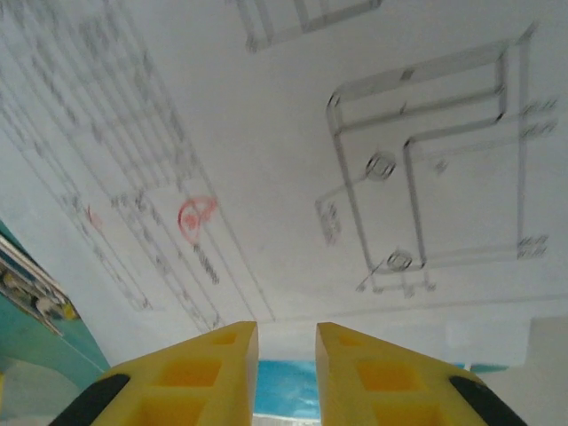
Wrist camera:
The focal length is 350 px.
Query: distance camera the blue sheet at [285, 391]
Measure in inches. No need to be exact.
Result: about 9 in
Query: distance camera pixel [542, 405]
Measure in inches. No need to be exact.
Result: about 7 in
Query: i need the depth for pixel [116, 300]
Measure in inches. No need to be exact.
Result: about 8 in
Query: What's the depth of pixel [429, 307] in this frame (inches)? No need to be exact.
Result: about 6 in
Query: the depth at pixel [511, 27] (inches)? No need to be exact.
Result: about 3 in
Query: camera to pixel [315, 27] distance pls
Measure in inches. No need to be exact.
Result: about 4 in
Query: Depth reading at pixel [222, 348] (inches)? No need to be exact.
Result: about 3 in
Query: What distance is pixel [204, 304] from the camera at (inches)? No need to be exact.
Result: about 7 in
